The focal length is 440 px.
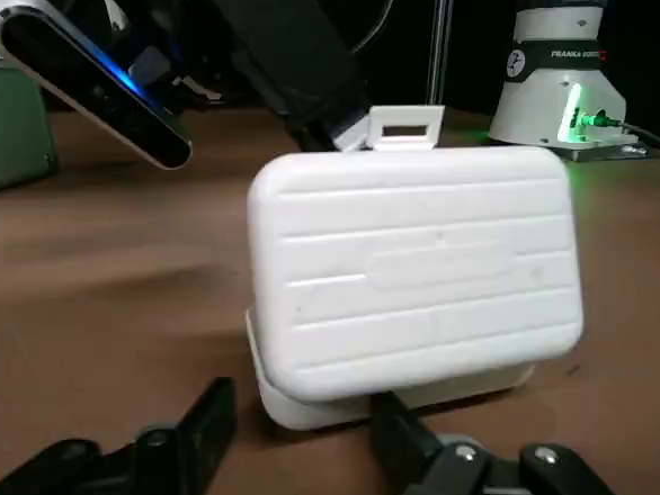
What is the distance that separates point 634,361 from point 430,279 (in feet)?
0.432

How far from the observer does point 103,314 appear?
0.735 feet

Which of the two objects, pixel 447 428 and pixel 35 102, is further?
pixel 35 102

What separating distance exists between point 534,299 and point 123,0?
20.8cm

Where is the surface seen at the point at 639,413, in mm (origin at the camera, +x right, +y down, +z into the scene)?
(118, 63, 163)

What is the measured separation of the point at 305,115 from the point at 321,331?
0.297 feet

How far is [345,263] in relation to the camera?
121 mm

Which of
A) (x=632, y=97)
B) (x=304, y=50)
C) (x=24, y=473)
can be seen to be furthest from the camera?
(x=632, y=97)

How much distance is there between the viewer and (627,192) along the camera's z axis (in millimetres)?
450

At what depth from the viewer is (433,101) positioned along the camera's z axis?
4.252 ft

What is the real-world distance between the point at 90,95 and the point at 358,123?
0.108 metres

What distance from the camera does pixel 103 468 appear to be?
0.100 metres

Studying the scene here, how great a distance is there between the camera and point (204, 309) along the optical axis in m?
0.230

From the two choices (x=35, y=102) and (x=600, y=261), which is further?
(x=35, y=102)

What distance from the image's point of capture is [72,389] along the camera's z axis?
17.2cm

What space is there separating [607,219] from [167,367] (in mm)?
366

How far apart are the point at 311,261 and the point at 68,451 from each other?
73 millimetres

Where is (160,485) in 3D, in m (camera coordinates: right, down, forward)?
(-0.032, 0.045, 0.081)

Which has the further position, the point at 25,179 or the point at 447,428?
the point at 25,179

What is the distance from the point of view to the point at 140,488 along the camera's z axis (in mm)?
80

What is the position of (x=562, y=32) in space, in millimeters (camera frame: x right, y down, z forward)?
(306, -284, 576)

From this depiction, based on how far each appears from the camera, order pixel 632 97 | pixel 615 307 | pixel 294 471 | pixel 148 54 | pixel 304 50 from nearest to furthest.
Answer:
pixel 294 471
pixel 304 50
pixel 148 54
pixel 615 307
pixel 632 97

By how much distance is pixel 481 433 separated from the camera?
15.4 cm
